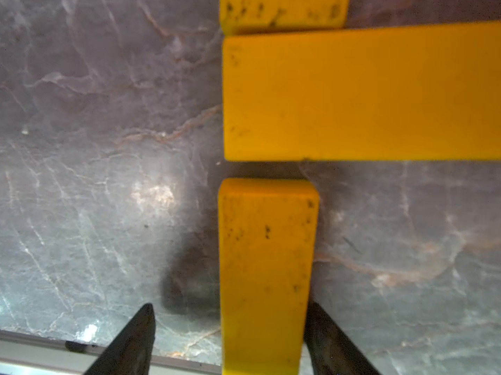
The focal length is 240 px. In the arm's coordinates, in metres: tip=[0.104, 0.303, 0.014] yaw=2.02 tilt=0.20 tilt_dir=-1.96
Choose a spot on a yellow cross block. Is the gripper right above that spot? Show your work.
Yellow cross block: at (405, 92)
Where the gripper would land: (229, 319)
Gap right in the image ≈ 0.044 m
Gap up in the image ≈ 0.080 m
Image right, in the arm's axes = (cos(yaw), sin(yaw)) = (cos(2.02), sin(2.02)) = (-0.434, 0.901)
Image up, in the arm's axes = (-sin(yaw), cos(yaw)) = (-0.901, -0.434)
Move = gap right · image right + gap up · image up = 0.044 · (-0.434, 0.901) + 0.080 · (-0.901, -0.434) = (-0.091, 0.005) m
Goal = tip + move = (0.104, 0.303) + (-0.091, 0.005) = (0.013, 0.308) m
Length of the move = √((-0.091)² + 0.005²) = 0.091 m
Lined up (within 0.02 m)? 0.091 ≥ 0.02, so no
